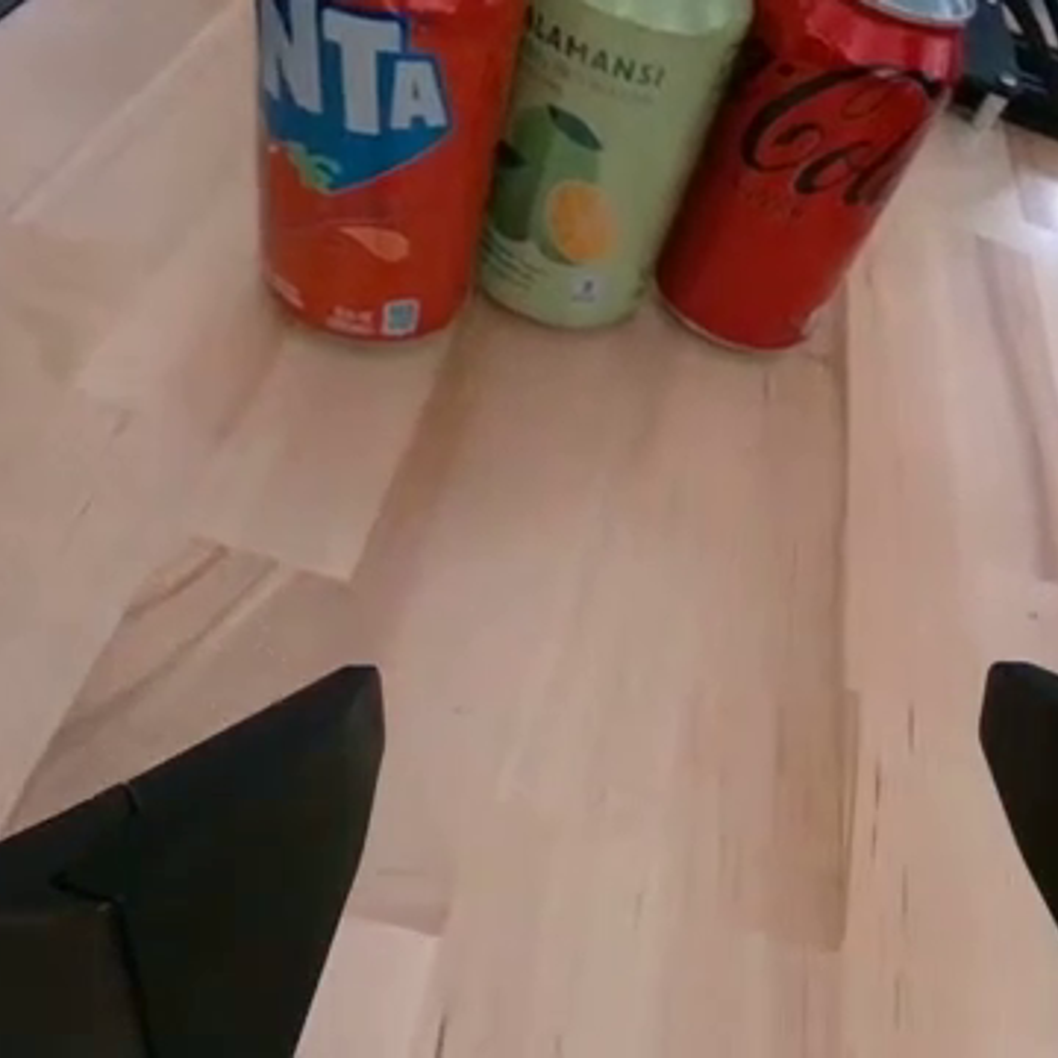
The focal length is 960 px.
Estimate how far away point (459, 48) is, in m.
0.226
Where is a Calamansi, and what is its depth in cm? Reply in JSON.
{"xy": [606, 148], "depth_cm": 26.9}
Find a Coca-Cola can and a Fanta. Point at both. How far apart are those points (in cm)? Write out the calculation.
Coca-Cola can: at (803, 160), depth ≈ 28.2 cm
Fanta: at (383, 160), depth ≈ 24.2 cm
Gap across the image ≈ 11.6 cm
Depth gap = 28.2 - 24.2 = 4.0 cm
Straight-line distance = √(gap across the image² + depth gap²) = √(11.6² + 4.0²) = 12.3 cm
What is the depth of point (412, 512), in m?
0.266
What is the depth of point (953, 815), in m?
0.256
